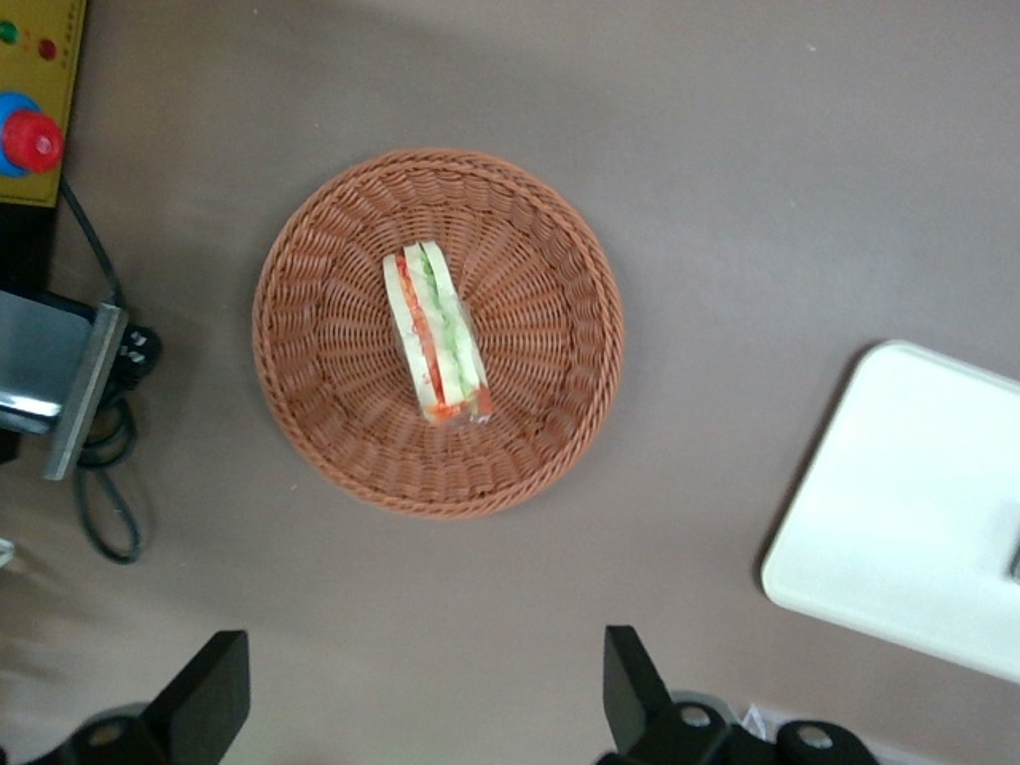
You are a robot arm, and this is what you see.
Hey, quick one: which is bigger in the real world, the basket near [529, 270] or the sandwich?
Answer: The basket.
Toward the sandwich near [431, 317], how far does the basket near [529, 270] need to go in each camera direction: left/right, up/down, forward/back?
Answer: 7.4cm left, then 4.7cm down, then 6.1cm back.
